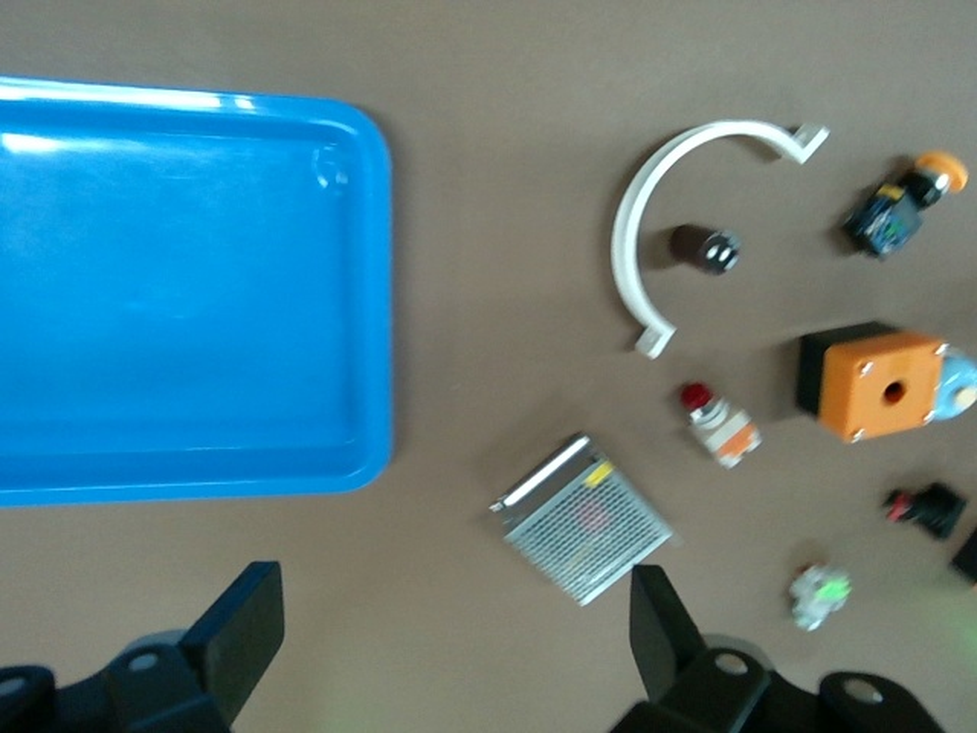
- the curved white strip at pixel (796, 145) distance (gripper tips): 15.5 inches.
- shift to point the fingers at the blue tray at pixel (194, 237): Left: 7.2 inches and up: 5.1 inches.
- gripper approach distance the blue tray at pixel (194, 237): 9.0 inches.
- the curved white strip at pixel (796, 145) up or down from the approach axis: Up.
